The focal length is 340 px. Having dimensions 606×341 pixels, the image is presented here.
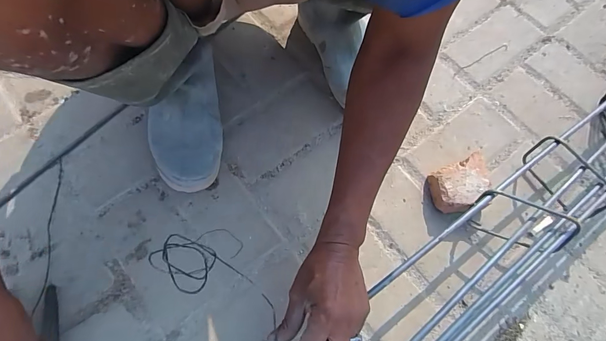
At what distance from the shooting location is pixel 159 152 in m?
0.503

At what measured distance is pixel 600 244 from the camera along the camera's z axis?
0.517m

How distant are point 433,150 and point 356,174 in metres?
0.244

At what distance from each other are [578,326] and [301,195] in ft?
1.397

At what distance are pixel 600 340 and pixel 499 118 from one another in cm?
35.1

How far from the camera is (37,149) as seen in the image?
532mm

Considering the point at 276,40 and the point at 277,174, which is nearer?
the point at 277,174

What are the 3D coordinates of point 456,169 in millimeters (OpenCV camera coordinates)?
(231, -2, 513)

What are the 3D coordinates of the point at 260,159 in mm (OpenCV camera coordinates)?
(-68, -18, 545)

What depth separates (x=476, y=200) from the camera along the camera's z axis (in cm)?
47.3

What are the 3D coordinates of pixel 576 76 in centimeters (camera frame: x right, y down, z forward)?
(50.9, -17.6, 63.4)

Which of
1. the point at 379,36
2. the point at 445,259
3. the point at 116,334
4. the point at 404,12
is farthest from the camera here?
the point at 445,259

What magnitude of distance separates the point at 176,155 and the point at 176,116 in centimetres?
5.9

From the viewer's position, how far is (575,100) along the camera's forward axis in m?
0.610

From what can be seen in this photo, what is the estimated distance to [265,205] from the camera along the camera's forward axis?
51.8 cm

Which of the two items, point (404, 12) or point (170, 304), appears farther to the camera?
point (170, 304)

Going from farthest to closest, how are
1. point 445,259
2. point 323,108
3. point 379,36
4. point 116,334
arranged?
point 323,108 → point 445,259 → point 116,334 → point 379,36

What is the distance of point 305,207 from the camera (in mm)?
519

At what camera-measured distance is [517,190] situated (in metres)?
0.548

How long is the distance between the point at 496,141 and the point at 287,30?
1.380 ft

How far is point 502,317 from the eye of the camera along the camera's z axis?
18.54 inches

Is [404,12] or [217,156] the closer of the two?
[404,12]

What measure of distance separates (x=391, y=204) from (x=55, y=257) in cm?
48.9
